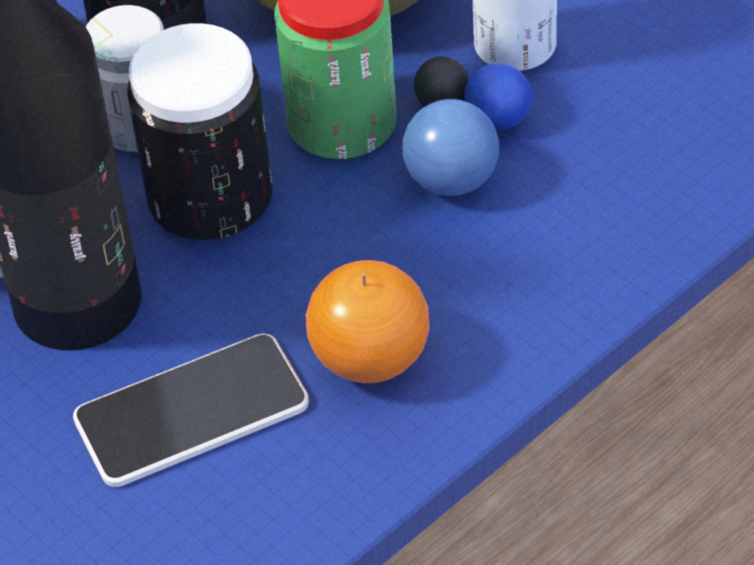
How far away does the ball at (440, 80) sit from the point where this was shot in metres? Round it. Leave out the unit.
1.8
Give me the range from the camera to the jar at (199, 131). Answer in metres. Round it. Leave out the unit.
1.6
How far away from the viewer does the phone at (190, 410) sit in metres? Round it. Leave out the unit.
1.6
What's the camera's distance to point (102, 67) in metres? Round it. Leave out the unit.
1.7
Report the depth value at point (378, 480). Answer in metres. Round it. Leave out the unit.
1.6
